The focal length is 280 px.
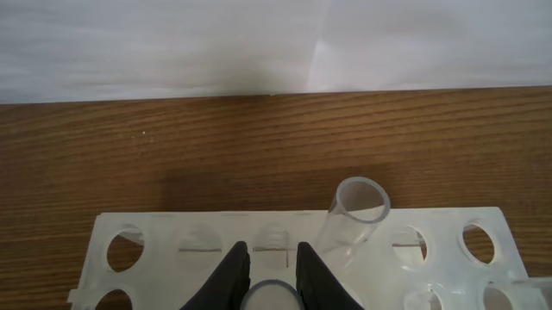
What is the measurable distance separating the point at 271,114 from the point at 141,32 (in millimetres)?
122

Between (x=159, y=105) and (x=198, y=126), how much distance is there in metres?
0.05

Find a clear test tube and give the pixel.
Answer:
(275, 295)

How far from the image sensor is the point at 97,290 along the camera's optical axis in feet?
0.35

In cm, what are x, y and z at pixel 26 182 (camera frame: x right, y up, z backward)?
(-19.9, -2.1, -22.5)

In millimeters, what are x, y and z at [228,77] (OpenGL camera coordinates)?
(-38, 70, -249)

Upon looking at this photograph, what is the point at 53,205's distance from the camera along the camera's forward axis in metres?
0.22

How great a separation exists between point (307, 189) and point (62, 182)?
0.20 meters

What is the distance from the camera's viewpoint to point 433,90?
0.28 meters

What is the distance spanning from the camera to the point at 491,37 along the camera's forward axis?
0.737ft

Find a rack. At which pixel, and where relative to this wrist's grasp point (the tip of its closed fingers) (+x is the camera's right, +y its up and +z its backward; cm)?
(172,250), offset (-4.0, -0.2, -1.6)

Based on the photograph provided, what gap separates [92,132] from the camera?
0.25 metres

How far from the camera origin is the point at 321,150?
0.794ft

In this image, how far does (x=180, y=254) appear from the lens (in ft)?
0.37

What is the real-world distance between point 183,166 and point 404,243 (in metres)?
0.18

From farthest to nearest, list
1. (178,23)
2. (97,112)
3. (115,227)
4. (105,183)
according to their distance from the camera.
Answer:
(97,112)
(105,183)
(178,23)
(115,227)

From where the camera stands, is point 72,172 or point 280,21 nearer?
point 280,21

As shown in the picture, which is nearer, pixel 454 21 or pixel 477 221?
pixel 477 221

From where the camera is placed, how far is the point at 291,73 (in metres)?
0.25
